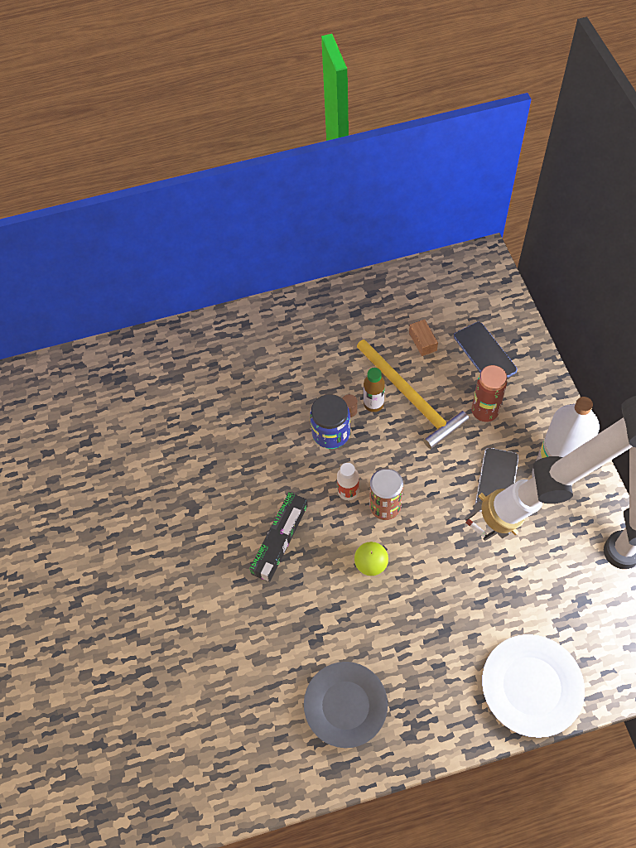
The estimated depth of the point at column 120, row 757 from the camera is 1.68 m.
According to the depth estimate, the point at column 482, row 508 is 1.60 m from the camera.
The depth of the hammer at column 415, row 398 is 1.99 m.
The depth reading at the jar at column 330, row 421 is 1.88 m.
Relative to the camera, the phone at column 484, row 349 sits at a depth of 2.06 m.
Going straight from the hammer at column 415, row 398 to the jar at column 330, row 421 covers 0.23 m.
